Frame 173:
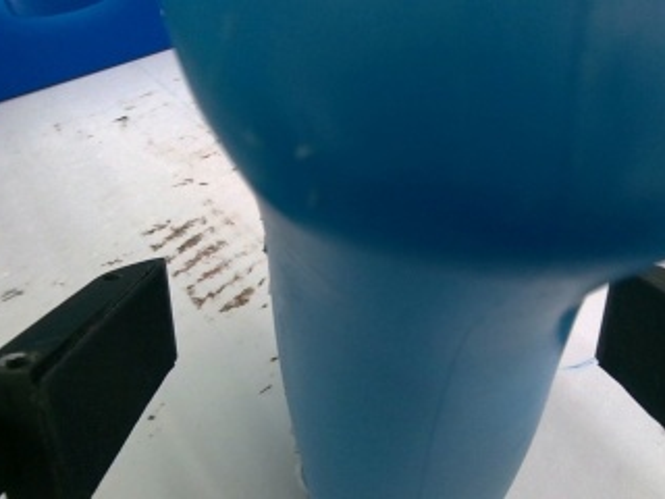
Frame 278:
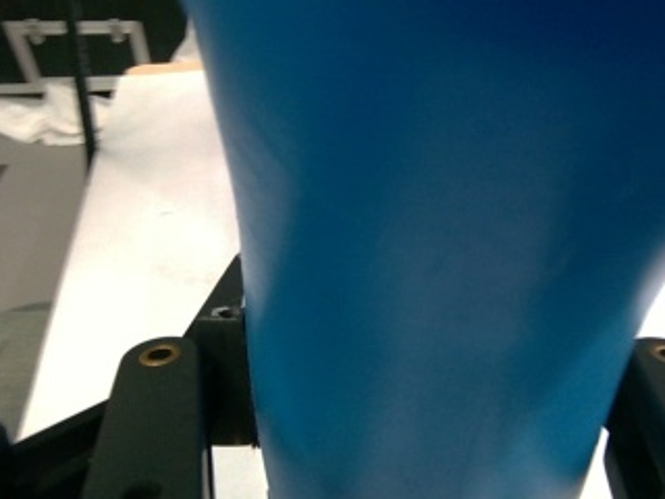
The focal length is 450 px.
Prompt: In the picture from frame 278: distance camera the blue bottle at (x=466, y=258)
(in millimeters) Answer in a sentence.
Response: Measured from the camera, the blue bottle at (x=466, y=258) is 48 millimeters away.

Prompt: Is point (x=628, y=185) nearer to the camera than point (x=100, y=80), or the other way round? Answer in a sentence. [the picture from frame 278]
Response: Looking at point (x=100, y=80) and point (x=628, y=185), the camera sits closer to point (x=628, y=185).

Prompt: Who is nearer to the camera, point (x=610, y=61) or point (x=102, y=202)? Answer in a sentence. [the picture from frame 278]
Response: Comparing point (x=610, y=61) and point (x=102, y=202), the smaller distance from the camera belongs to point (x=610, y=61).

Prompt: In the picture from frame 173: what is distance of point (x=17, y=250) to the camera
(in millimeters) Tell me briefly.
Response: The photo places point (x=17, y=250) at a depth of 220 millimeters.

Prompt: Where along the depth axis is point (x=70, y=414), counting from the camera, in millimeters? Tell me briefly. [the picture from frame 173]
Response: Point (x=70, y=414) appears at a camera distance of 63 millimeters.

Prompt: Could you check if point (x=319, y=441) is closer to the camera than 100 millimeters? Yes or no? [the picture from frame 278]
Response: yes

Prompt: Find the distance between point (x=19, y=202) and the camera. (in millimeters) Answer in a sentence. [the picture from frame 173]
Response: The distance between the camera and point (x=19, y=202) comes out to 245 millimeters.

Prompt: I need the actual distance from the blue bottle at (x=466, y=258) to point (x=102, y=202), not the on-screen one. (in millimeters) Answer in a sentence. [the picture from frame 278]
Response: Measured point to point, the blue bottle at (x=466, y=258) and point (x=102, y=202) are 351 millimeters apart.

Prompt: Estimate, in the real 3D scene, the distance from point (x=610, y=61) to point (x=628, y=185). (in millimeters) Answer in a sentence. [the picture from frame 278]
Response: The real-world distance between point (x=610, y=61) and point (x=628, y=185) is approximately 13 millimeters.

